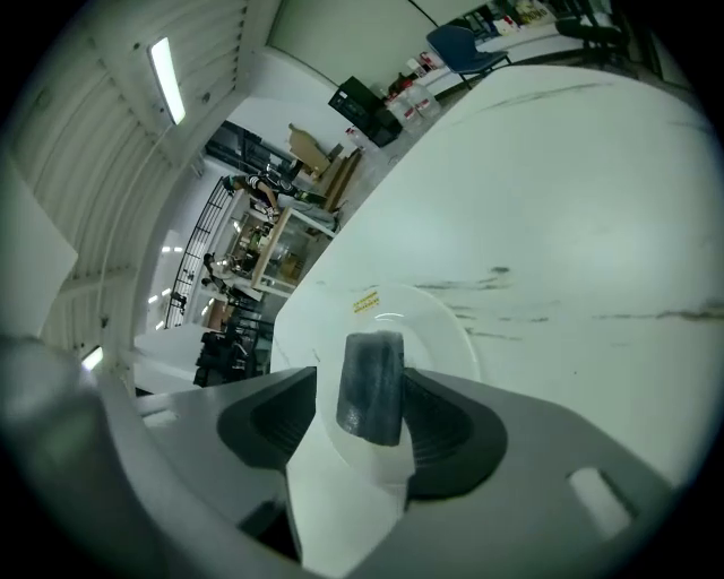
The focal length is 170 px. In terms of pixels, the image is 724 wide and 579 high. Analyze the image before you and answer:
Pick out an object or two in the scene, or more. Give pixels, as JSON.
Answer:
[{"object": "round white ceramic plate", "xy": [442, 322]}, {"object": "small dark grey rectangular block", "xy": [371, 387]}]

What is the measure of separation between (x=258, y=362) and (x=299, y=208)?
8.362ft

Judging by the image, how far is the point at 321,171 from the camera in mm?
3915

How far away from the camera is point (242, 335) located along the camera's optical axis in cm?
299.7

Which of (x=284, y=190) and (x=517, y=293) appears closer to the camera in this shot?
(x=517, y=293)

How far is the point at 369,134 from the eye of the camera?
7.219 feet

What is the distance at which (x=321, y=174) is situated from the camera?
3.92m

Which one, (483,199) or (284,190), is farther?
(284,190)

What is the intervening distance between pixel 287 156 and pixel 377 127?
11.336ft

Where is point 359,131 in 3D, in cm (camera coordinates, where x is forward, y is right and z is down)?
(224.8, 0.4, -254.0)

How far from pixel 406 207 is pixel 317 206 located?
2416mm

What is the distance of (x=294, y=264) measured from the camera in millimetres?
3133

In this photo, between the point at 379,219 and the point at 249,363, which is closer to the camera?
the point at 379,219

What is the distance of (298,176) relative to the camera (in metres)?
4.17

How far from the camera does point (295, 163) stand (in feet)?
13.65

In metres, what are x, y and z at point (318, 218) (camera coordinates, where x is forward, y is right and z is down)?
(2.313, -0.578, -0.960)

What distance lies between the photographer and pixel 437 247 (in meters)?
0.13

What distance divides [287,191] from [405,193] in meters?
2.28
